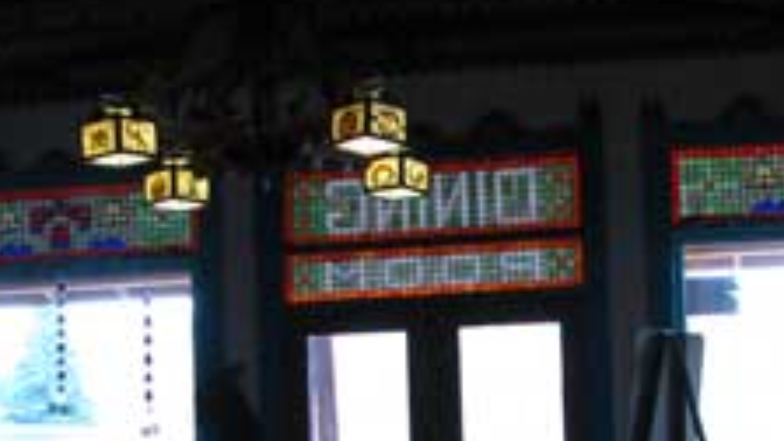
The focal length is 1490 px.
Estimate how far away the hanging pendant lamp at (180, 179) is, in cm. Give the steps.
Edges: (143, 183), (210, 183)
True size: about 26.4 cm
Size in the image = 210 - 143 = 67 px
Depth = focal length * true size / size in the image = 1490 * 26.4 / 67 = 587.1 cm
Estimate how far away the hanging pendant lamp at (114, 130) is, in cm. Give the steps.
Edges: (79, 134), (159, 134)
True size: about 29.5 cm
Size in the image = 159 - 79 = 80 px
Depth = focal length * true size / size in the image = 1490 * 29.5 / 80 = 549.4 cm
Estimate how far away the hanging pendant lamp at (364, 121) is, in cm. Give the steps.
Edges: (329, 125), (408, 125)
True size: about 29.3 cm
Size in the image = 408 - 329 = 79 px
Depth = focal length * true size / size in the image = 1490 * 29.3 / 79 = 552.6 cm
